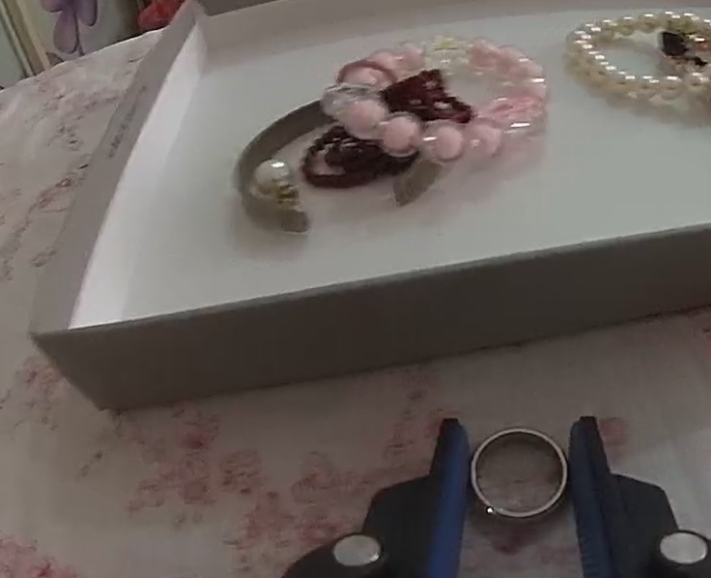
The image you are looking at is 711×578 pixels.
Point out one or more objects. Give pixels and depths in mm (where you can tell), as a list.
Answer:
- pink bead bracelet (463, 99)
- cream pearl bracelet (618, 70)
- silver ring (520, 484)
- pink floral cloth (38, 534): 137 mm

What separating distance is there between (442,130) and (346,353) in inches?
2.99

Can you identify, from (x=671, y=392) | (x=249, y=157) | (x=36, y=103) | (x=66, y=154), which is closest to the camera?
(x=671, y=392)

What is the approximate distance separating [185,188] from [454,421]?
0.140 meters

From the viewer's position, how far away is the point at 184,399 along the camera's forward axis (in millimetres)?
150

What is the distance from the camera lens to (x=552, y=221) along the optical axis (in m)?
0.164

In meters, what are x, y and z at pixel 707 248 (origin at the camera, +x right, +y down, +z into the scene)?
(0.076, -0.009, 0.112)

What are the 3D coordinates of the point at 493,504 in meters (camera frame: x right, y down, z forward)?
(0.028, 0.046, 0.118)

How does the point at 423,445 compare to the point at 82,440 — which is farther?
the point at 82,440

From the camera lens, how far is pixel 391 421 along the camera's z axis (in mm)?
137

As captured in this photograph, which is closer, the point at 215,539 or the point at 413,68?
the point at 215,539

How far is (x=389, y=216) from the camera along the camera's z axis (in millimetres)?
179

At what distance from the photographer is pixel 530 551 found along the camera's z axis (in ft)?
0.361

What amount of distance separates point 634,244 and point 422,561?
0.075m

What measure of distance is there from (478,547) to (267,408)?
0.062 meters

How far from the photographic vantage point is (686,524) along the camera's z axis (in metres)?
0.103

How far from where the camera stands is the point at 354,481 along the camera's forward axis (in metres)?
0.130

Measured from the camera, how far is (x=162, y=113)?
22.9 cm
